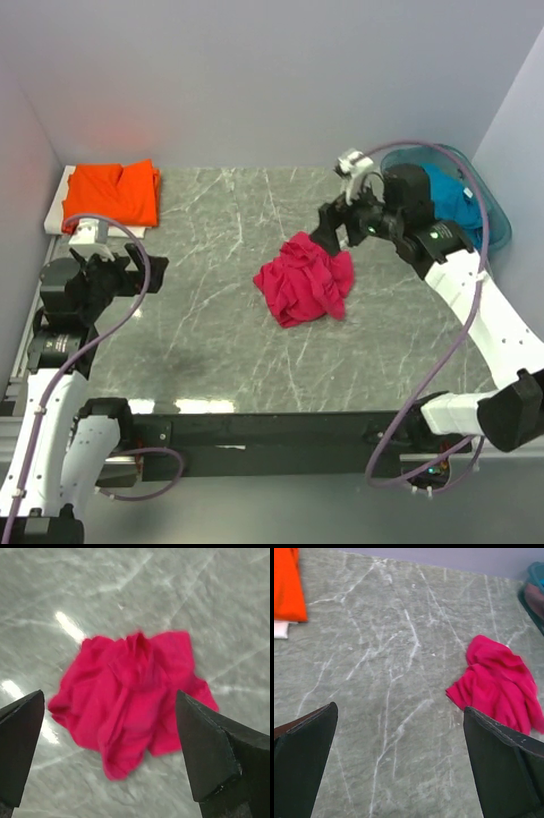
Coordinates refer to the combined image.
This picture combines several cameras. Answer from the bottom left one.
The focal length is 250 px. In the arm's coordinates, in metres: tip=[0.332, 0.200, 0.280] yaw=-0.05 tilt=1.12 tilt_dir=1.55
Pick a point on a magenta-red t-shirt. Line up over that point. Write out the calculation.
Magenta-red t-shirt: pixel (131, 687)
Where the gripper would land: (124, 714)
Error right in the picture: about 0.010 m
Error up in the picture: about 0.037 m
Picture right, in the arm's axes = (cos(yaw), sin(yaw)) = (cos(-0.05), sin(-0.05)) = (0.999, -0.050)
Picture up, in the arm's axes = (-sin(yaw), cos(yaw)) = (0.050, 0.999)
Move = error right * picture right + error up * picture up = 0.010 * (0.999, -0.050) + 0.037 * (0.050, 0.999) = (0.012, 0.036) m
Goal = tip + move = (0.332, 0.200) + (0.012, 0.036) = (0.344, 0.236) m
Length of the move = sqrt(0.012^2 + 0.036^2) = 0.038 m
Lined up before moving (within 0.02 m)? 0.038 >= 0.02, so no
